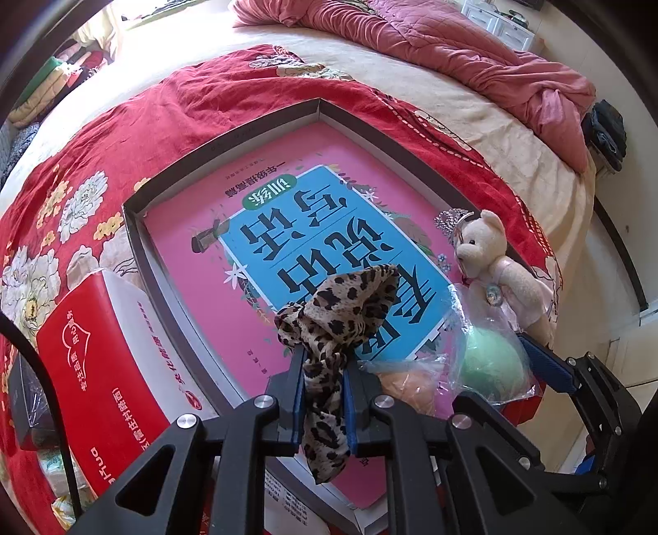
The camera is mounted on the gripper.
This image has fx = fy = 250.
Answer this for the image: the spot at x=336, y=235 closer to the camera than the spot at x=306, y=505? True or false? False
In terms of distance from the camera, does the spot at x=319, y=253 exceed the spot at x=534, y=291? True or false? True
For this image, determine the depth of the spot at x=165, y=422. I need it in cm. 7.0 centimetres
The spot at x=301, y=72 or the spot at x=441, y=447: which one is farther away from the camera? The spot at x=301, y=72
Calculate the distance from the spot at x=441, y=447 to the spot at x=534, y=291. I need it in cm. 11.7 centimetres
